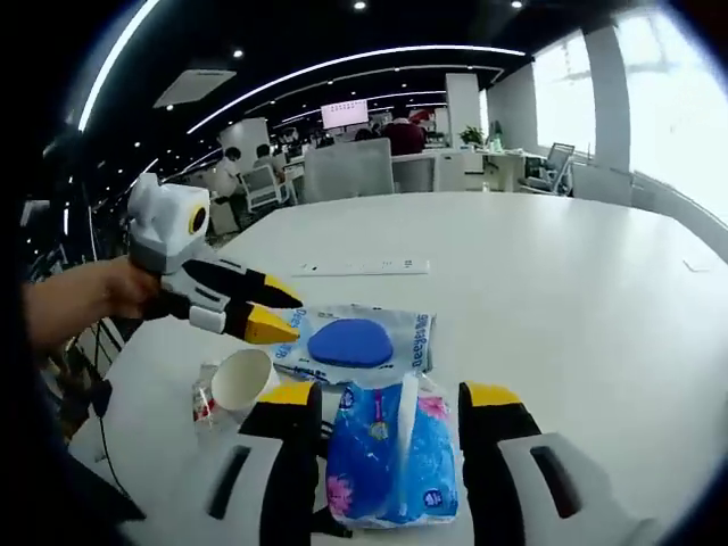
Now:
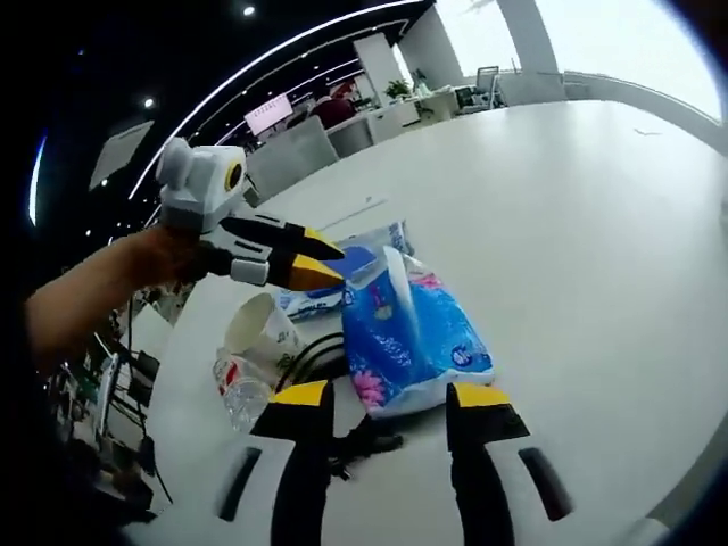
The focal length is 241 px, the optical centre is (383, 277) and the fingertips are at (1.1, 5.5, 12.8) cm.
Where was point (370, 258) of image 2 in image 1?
[386, 352]
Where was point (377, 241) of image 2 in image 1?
[399, 328]
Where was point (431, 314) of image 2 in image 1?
[422, 452]
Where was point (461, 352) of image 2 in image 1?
[434, 495]
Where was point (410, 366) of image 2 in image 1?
[384, 495]
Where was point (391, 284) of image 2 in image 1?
[398, 413]
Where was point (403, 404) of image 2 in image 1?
[364, 525]
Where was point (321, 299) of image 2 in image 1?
[321, 366]
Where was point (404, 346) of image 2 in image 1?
[386, 472]
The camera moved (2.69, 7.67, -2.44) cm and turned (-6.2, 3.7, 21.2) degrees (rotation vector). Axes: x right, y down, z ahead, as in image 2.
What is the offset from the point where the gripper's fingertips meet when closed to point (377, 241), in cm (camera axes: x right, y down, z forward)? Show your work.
Match in image 1: (399, 328)
Lens distortion: small
With the camera's turn undone = (399, 328) rotated by (6.2, -3.7, -21.2) degrees = (396, 295)
Parallax in y = 295 - 241 = 54 px
Pixels from centre = 295 - 277 = 18 px
Depth = (focal length × move down - pixels from centre × move ahead) / parallax = (241 × 7.67 - 18 × (-2.44)) / 54 = (1848.47 - (-43.92)) / 54 = 1892.39 / 54 = 35.0 cm
Right of the camera = (x - centre x) × depth / focal length = (377 - 383) × 35.0 / 241 = -0.9 cm
Down from the camera = (y - centre y) × depth / focal length = (241 - 277) × 35.0 / 241 = -5.2 cm
From the fingertips = (right, down, depth) - fingertips = (-0.9, -5.2, 35.0) - (1.1, 5.5, 12.8) = (-2.0, -10.7, 22.2) cm
Between the fingers? no
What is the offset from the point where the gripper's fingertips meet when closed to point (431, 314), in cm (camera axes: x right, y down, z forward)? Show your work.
Match in image 1: (422, 452)
Lens distortion: too large to triangulate
Depth by eye ≈ 19.8 cm
Right of the camera ≈ 4.1 cm
Down from the camera ≈ 3.1 cm
From the fingertips = (right, down, depth) - fingertips = (4.1, 3.1, 19.8) - (1.1, 5.5, 12.8) = (3.0, -2.4, 7.0) cm
Between the fingers? no
